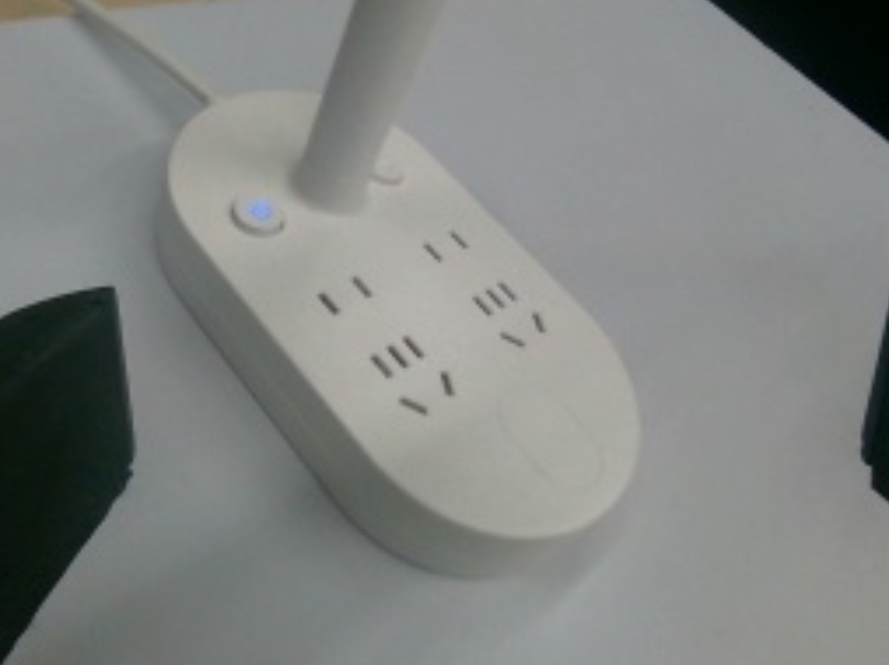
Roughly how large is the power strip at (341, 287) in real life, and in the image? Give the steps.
Physical span ~ 16.7 cm
Endpoints: (184, 130), (580, 526)
Span in pixels = sqrt((580 - 184)**2 + (526 - 130)**2) = 560 px
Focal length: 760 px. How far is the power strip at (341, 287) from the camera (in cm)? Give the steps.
Distance from the camera = focal length * physical span / span in pixels = 760 * 16.7 / 560 = 22.7 cm
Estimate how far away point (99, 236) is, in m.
0.241
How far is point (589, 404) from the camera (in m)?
0.230
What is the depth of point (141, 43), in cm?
28.5
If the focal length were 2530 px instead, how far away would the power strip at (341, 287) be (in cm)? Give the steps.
Distance from the camera = focal length * physical span / span in pixels = 2530 * 16.7 / 560 = 75.4 cm
